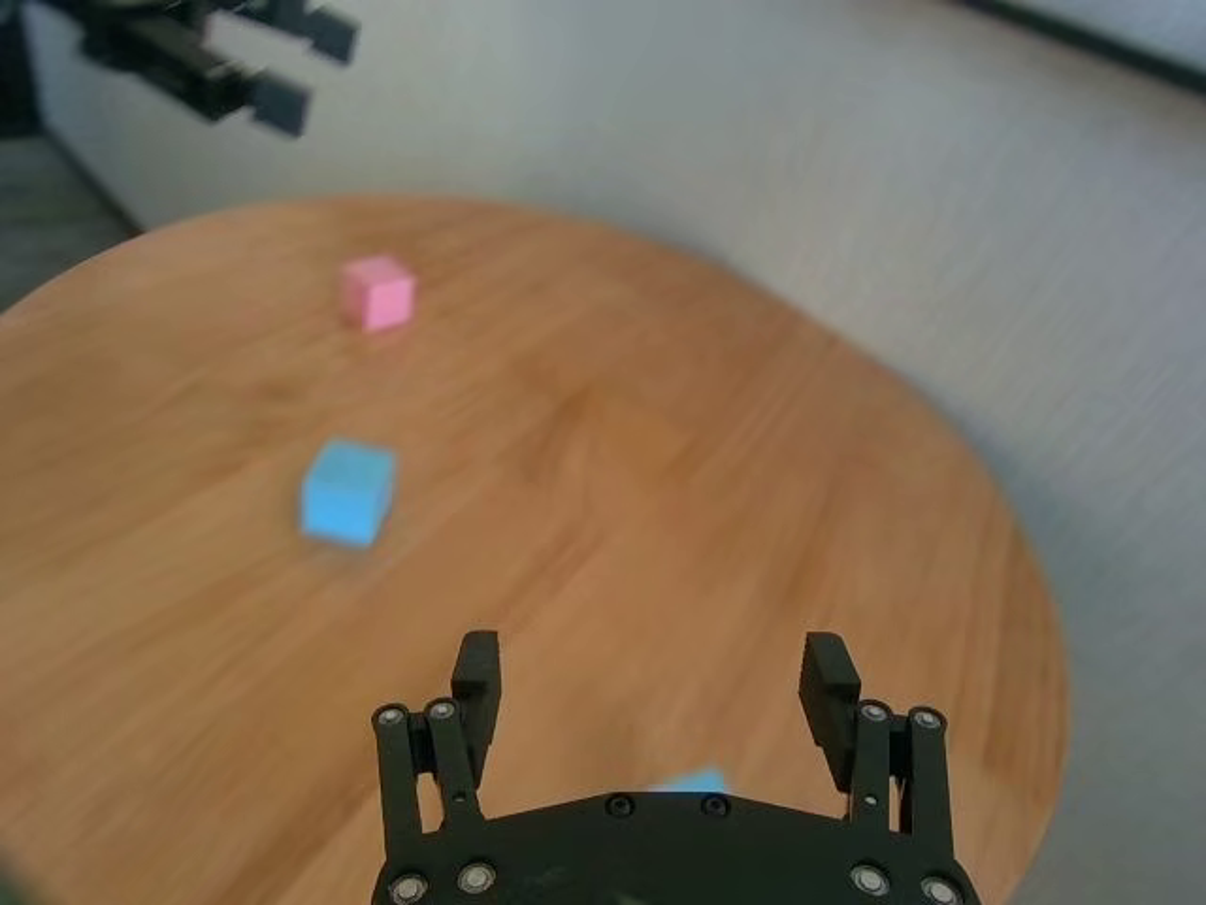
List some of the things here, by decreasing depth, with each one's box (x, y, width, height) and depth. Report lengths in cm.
- pink cube: [343, 256, 72, 76]; 43.9 cm
- blue cube: [300, 439, 96, 108]; 30.8 cm

